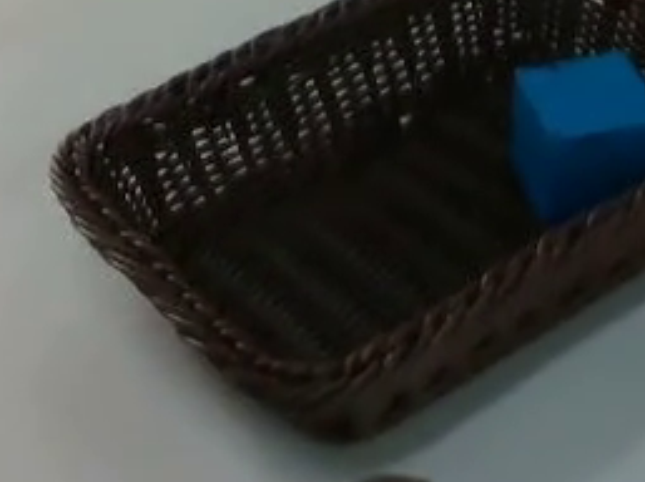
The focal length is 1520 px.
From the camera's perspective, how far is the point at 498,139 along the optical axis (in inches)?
27.50

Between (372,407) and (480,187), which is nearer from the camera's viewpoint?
(372,407)

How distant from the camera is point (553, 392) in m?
0.591

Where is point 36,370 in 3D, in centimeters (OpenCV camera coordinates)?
(-11.4, 5.2, 61.9)

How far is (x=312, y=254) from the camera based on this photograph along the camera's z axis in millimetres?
648

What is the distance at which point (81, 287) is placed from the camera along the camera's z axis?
655 millimetres

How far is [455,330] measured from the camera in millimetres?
533

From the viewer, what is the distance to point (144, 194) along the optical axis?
2.114 ft

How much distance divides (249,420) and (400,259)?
9.9 cm

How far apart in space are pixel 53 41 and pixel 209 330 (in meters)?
0.318

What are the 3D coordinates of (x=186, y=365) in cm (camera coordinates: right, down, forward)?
(-5.4, 5.0, 61.5)

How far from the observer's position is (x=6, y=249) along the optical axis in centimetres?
67.7

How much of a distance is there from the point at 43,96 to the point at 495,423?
30.9cm

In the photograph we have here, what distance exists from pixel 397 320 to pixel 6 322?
0.536 feet

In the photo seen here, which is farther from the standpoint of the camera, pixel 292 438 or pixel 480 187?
pixel 480 187

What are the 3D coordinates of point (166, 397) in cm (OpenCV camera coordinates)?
(-6.1, 6.1, 60.3)

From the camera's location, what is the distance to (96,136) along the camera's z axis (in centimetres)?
62.7

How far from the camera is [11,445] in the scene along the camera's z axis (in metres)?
0.589

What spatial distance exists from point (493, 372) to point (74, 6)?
1.161 ft

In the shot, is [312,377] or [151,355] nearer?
[312,377]

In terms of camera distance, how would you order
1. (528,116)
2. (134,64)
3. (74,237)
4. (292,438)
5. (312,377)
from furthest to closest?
1. (134,64)
2. (74,237)
3. (528,116)
4. (292,438)
5. (312,377)

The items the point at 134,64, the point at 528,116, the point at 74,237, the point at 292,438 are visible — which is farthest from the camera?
the point at 134,64

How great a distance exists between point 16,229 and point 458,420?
0.744 feet
